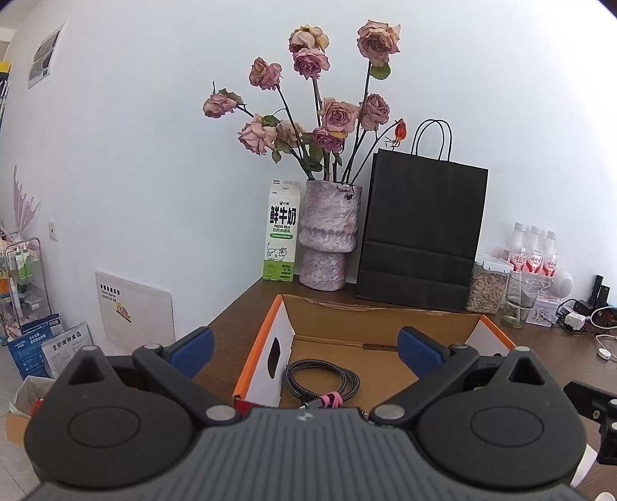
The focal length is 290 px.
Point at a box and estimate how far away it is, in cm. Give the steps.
Location: (284, 207)
Endpoints: (278, 279), (286, 181)
Size in pixels = √((286 - 278)² + (279 - 181)²) = 98 px
Physical size ≈ 23.0 cm
Distance = focal length × physical size / size in pixels = 290 × 23.0 / 98 = 68.1 cm
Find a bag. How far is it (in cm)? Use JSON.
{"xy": [425, 209], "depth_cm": 56.9}
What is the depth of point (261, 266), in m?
0.789
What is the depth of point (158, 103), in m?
0.739
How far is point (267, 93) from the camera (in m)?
0.672
